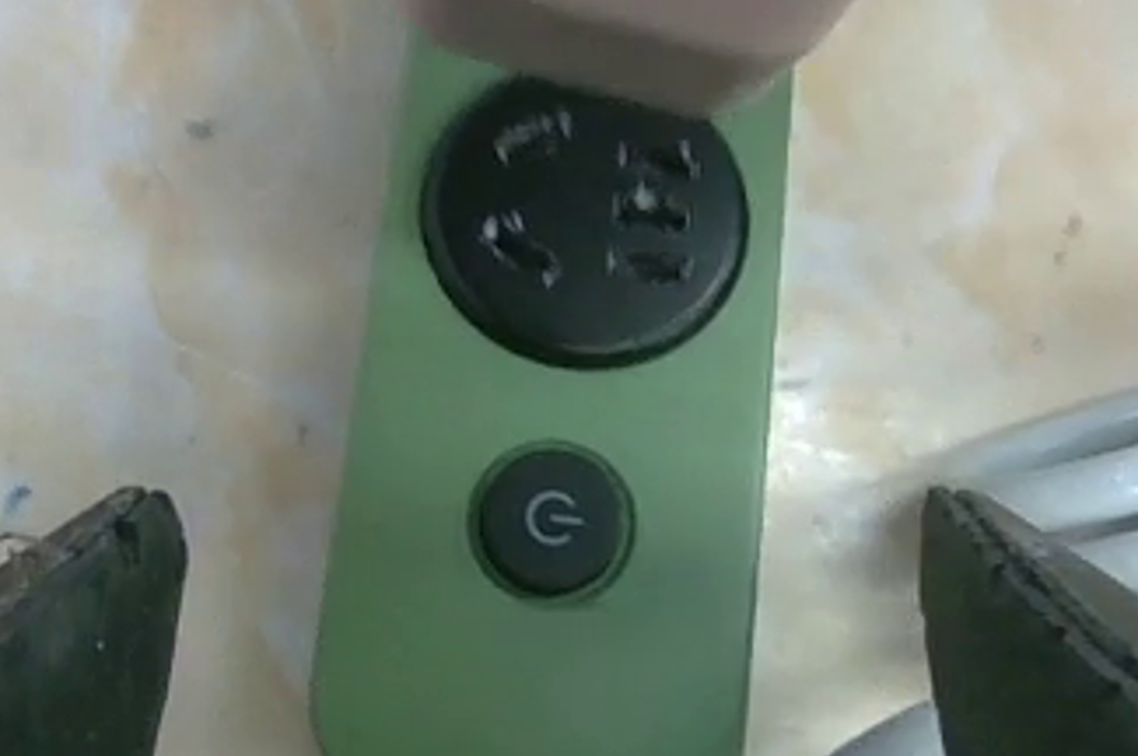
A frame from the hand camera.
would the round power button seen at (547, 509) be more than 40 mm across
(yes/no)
no
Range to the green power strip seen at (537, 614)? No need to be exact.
157 mm
